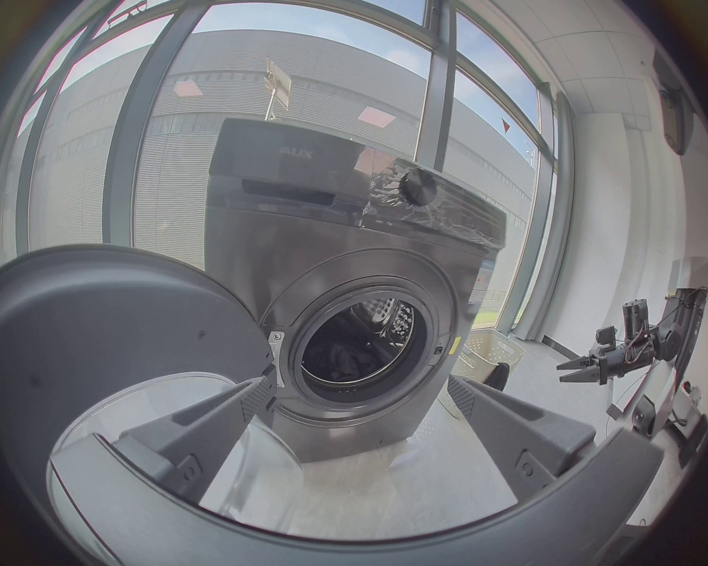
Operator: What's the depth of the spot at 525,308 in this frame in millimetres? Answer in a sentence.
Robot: The depth is 1618 millimeters.
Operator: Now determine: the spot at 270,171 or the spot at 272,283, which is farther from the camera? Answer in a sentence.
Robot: The farther one is the spot at 272,283.
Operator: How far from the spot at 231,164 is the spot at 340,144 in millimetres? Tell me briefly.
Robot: About 144 millimeters, straight-line.
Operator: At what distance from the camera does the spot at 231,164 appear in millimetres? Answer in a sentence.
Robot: It's about 186 millimeters away.
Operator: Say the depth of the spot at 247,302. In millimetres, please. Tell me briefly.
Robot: Maybe 261 millimeters.
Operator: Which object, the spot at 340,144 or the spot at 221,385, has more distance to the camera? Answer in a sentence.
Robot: The more distant is the spot at 340,144.
